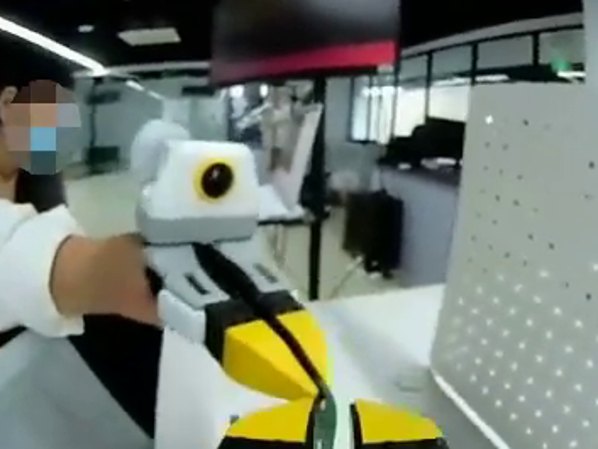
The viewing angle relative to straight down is 73°.
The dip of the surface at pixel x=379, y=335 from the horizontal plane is 0°.
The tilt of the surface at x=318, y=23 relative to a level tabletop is 88°.
